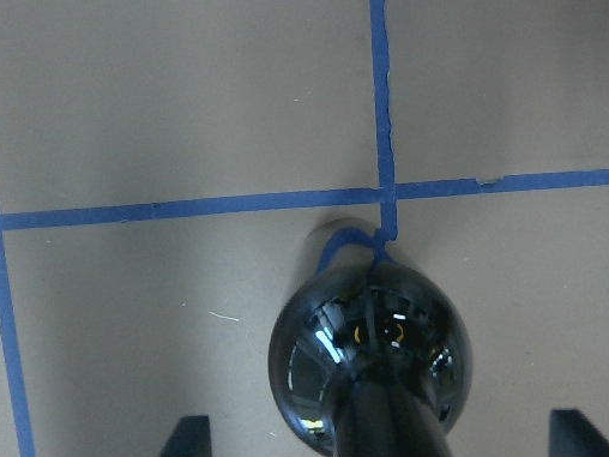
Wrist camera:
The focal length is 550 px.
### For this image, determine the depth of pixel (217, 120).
approximately 336 mm

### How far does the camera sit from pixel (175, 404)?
approximately 366 mm

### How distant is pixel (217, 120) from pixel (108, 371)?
approximately 174 mm

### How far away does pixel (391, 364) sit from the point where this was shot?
approximately 165 mm

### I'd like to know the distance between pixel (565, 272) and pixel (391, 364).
approximately 224 mm

